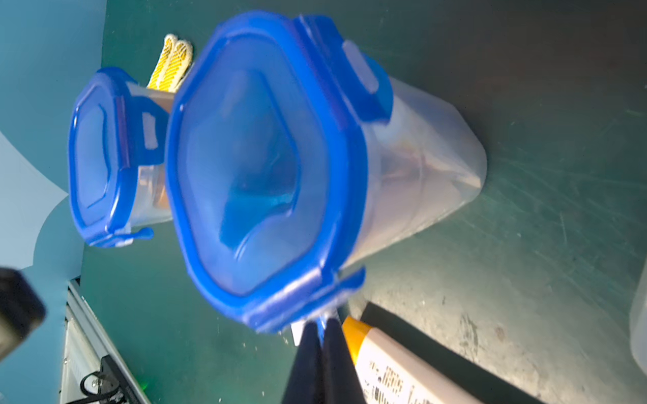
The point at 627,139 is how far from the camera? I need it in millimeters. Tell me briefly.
Roughly 158 mm from the viewpoint.
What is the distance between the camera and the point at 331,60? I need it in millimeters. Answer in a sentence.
The camera is 88 mm from the point at 331,60.
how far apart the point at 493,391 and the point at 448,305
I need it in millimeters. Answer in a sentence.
My estimate is 45 mm.
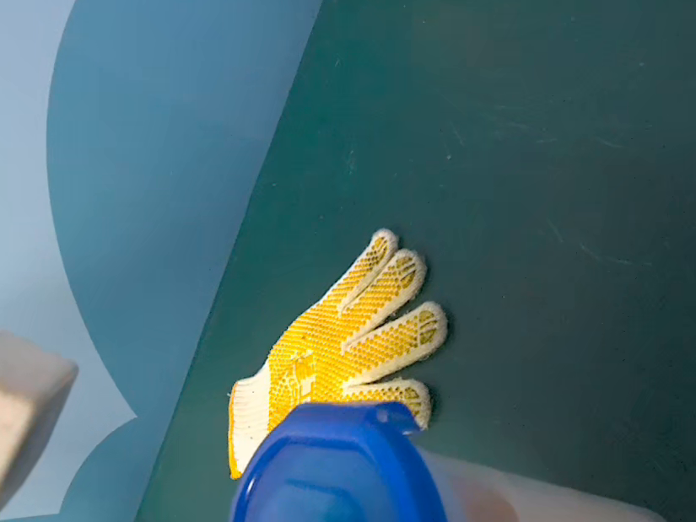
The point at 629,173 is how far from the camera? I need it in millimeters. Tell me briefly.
Roughly 262 mm from the viewpoint.
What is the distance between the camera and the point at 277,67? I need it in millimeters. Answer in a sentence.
The camera is 631 mm from the point at 277,67.
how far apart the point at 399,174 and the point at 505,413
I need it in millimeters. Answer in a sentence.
My estimate is 189 mm.
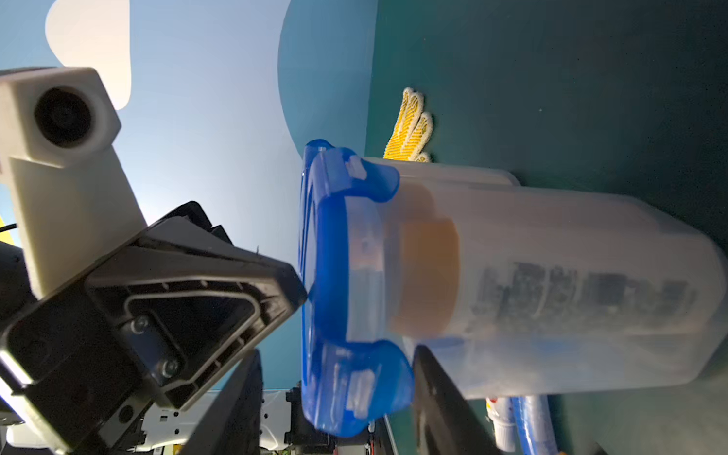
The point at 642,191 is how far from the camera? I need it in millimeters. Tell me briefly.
Roughly 157 mm from the viewpoint.
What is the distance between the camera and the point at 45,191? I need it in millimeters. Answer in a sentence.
The camera is 111 mm from the point at 45,191.
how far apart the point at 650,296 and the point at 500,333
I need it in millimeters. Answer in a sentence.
My estimate is 53 mm.
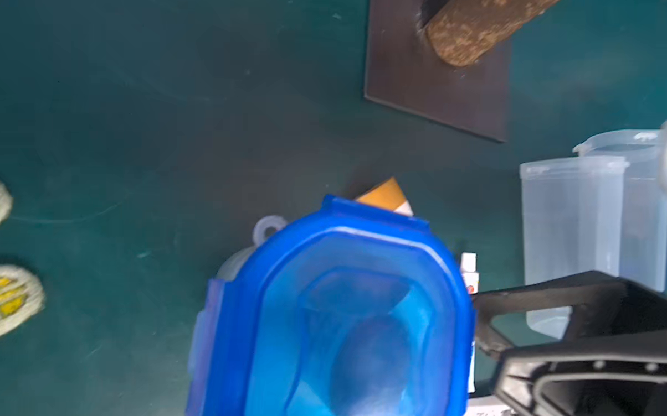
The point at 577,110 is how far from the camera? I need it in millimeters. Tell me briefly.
Roughly 359 mm from the viewpoint.
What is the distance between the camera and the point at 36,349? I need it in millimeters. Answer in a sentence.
The camera is 206 mm from the point at 36,349.
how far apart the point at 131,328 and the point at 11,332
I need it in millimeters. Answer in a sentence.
My estimate is 47 mm.
